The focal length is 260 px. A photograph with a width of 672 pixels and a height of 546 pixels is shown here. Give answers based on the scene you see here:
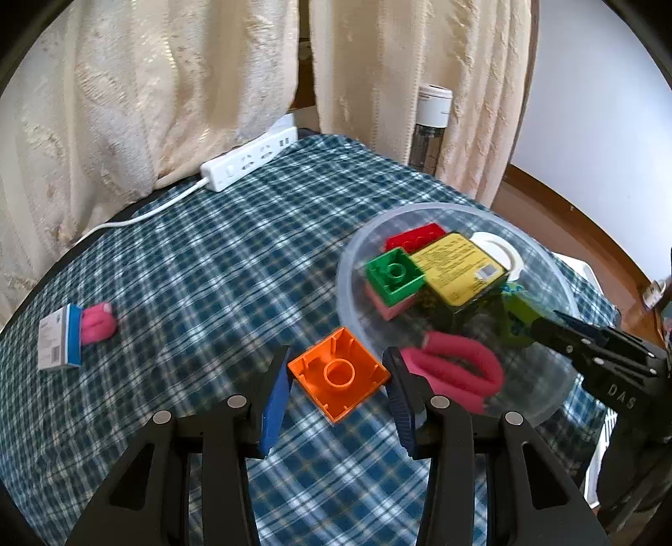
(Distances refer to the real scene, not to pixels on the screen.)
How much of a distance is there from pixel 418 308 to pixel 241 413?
16.3 cm

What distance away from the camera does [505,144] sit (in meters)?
0.974

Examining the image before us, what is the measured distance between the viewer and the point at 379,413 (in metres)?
0.156

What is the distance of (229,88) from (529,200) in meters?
2.446

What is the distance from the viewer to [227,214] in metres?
0.296

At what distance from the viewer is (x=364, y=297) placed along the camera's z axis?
215mm

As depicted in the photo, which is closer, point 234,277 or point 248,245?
point 234,277

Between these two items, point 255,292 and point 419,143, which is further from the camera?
point 419,143

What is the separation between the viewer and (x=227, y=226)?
0.282 m

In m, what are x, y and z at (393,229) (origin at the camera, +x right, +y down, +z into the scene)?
(0.054, -0.053, 0.241)

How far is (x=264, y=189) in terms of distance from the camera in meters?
0.331

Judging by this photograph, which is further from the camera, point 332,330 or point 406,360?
point 332,330

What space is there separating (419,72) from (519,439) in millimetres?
559

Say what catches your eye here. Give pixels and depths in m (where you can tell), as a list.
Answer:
- orange block [338,373]: 0.103 m
- small blue-edged box [61,337]
- curtain [146,84]
- plaid tablecloth [235,234]: 0.271 m
- white power strip [249,159]: 0.351 m

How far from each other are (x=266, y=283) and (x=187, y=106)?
35.3cm

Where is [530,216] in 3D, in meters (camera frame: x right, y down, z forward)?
(1.544, -0.541, 1.593)

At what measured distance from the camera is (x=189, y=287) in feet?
0.738

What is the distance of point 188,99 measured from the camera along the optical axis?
29.0 centimetres
